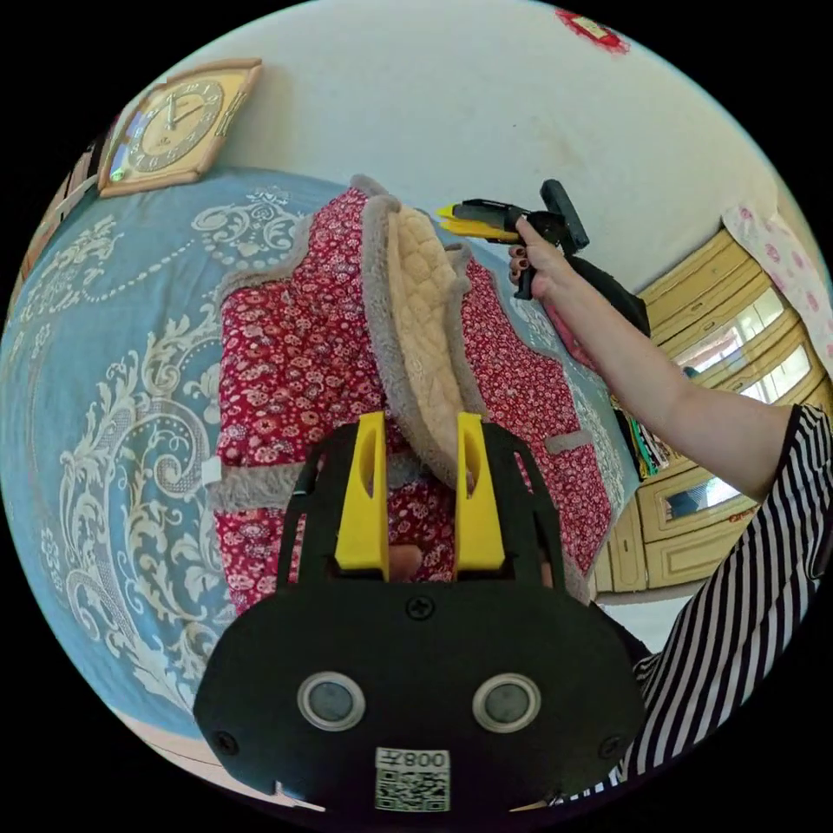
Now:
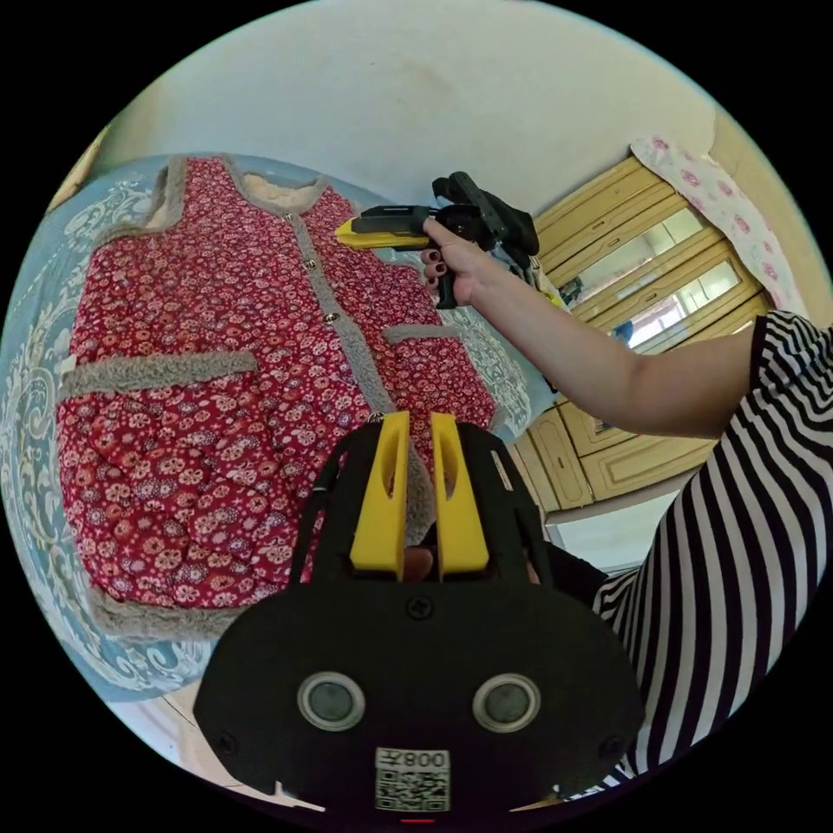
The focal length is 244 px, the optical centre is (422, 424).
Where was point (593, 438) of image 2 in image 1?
[662, 526]
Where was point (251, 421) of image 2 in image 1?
hidden
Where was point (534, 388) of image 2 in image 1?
[628, 478]
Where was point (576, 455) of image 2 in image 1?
[642, 541]
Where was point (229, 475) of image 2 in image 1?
hidden
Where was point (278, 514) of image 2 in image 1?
hidden
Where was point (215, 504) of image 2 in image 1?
hidden
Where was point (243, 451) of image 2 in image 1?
hidden
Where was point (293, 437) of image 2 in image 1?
hidden
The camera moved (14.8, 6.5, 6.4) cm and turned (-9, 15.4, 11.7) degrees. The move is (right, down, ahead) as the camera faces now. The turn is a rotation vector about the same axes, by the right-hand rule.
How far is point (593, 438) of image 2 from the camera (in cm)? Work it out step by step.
Match in image 1: (662, 526)
Lens distortion: too large to triangulate
Depth by eye: about 135.5 cm
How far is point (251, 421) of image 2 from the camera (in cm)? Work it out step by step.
Match in image 1: hidden, so can't triangulate
Depth by eye: about 17.2 cm
